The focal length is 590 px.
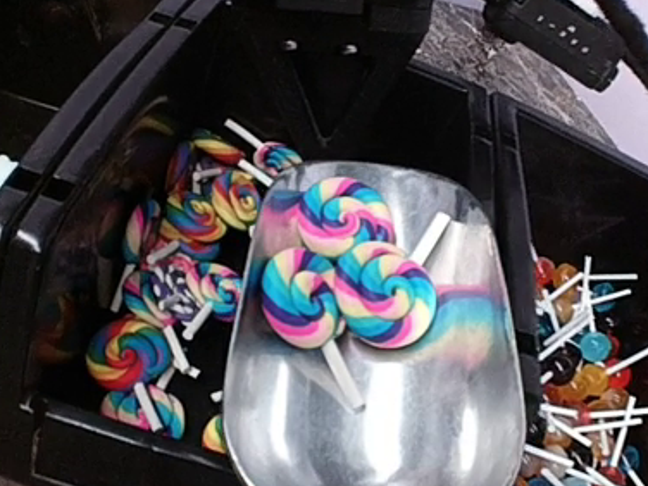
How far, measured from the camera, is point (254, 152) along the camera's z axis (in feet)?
0.794

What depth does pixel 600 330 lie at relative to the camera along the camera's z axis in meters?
0.256

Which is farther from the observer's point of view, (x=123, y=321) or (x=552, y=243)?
(x=552, y=243)

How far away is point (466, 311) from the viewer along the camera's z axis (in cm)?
13.3

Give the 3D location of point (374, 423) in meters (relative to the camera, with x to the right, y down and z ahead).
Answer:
(0.010, 0.037, 0.118)

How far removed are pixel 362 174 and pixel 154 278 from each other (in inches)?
3.33

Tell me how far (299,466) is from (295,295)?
3.9cm

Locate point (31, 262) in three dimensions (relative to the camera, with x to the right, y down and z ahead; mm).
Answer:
(-65, 4, 121)

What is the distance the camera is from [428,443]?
0.372ft

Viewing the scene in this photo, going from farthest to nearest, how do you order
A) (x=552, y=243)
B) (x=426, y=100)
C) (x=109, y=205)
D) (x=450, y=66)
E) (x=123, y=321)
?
1. (x=450, y=66)
2. (x=552, y=243)
3. (x=426, y=100)
4. (x=123, y=321)
5. (x=109, y=205)

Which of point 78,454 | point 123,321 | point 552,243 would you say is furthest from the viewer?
point 552,243

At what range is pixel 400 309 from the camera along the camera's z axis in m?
0.133

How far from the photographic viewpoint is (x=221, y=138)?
9.42 inches

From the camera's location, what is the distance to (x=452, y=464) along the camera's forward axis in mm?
108

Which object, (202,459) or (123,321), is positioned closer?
(202,459)

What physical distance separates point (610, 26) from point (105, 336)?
0.675 ft

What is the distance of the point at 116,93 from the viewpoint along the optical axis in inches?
6.32

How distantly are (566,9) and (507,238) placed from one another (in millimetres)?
88

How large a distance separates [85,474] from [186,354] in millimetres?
63

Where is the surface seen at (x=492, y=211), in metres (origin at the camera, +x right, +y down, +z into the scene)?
(0.052, -0.010, 0.178)

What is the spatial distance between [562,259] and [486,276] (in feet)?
0.495

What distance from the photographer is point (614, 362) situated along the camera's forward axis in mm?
235

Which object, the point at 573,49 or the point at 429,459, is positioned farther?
the point at 573,49
